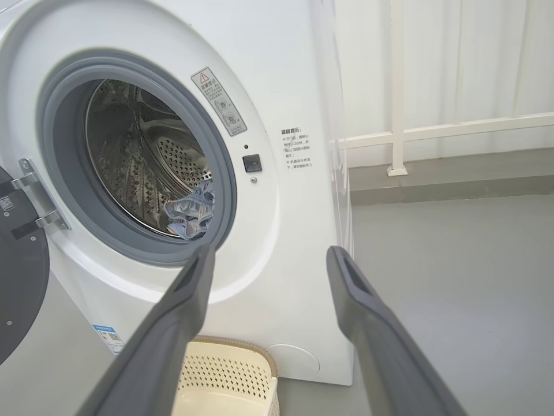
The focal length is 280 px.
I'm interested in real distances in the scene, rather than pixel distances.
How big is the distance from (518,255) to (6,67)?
116.7cm

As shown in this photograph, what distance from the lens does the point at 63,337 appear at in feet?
2.605

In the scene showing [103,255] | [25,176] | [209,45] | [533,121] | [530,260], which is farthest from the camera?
[533,121]

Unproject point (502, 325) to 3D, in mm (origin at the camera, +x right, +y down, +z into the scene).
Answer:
(487, 254, 604)

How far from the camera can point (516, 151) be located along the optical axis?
3.945 feet

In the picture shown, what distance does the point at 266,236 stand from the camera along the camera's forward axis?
0.410 m

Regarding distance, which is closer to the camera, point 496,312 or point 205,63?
point 205,63

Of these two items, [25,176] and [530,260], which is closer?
[25,176]

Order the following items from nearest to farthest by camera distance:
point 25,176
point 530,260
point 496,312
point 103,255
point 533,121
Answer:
point 25,176
point 103,255
point 496,312
point 530,260
point 533,121

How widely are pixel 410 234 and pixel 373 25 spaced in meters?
0.753

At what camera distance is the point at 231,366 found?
0.535 meters

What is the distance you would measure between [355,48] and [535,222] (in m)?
0.844

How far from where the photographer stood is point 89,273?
1.728 feet

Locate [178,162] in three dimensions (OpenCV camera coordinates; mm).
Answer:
(-293, -132, 824)

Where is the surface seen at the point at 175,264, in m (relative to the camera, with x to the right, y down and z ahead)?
(-0.181, 0.099, 0.483)

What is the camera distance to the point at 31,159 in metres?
0.453

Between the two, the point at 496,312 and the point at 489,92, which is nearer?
the point at 496,312

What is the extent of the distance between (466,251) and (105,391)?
97.8cm

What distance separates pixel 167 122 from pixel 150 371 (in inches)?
31.69

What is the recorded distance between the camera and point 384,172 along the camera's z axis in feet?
4.183

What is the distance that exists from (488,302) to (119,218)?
0.845m

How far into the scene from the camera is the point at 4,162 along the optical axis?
445 millimetres

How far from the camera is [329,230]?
0.366 metres
